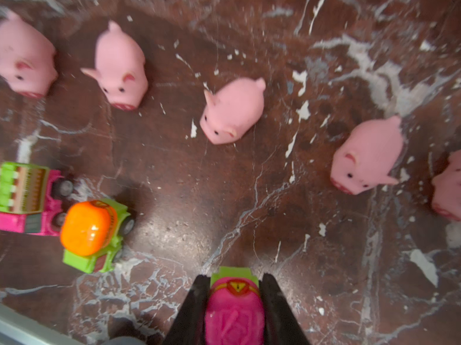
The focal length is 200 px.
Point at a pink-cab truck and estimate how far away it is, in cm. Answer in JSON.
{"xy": [30, 187], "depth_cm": 13.0}
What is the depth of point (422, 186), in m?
0.141
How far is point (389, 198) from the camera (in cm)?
14.3
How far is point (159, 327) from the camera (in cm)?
15.3
